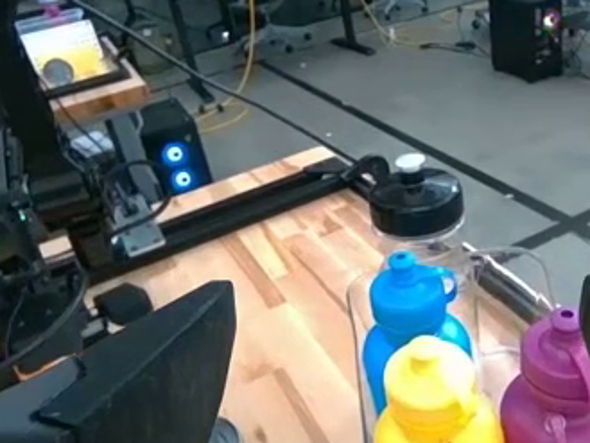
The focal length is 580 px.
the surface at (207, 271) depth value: 772 millimeters
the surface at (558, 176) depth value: 2504 millimeters
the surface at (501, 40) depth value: 3493 millimeters
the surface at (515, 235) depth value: 2215 millimeters
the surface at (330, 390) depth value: 548 millimeters
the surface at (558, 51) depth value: 3294 millimeters
